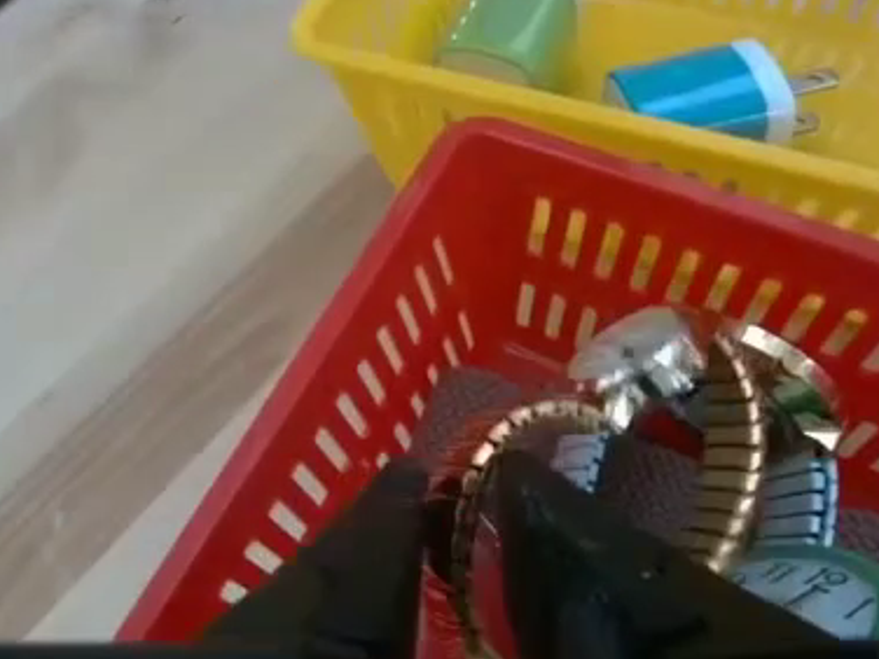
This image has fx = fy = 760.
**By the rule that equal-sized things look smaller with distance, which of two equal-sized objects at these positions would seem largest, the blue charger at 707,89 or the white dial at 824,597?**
The white dial.

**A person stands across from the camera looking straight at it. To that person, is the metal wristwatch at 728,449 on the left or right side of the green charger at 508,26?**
Left.

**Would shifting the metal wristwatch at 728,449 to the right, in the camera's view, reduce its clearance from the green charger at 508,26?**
No.

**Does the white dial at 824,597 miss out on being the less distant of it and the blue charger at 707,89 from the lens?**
No.

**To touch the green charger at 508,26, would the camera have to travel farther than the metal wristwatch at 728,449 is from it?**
Yes.

